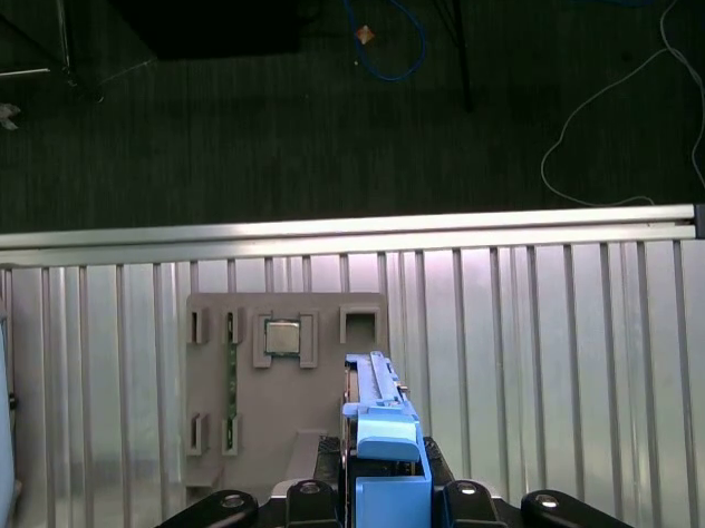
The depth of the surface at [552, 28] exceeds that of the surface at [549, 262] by 0.86 meters.
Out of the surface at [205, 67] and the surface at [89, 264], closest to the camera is the surface at [89, 264].
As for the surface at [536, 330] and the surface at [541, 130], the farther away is the surface at [541, 130].
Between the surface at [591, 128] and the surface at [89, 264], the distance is 1.37 meters.
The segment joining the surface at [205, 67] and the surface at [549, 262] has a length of 1.21 meters.
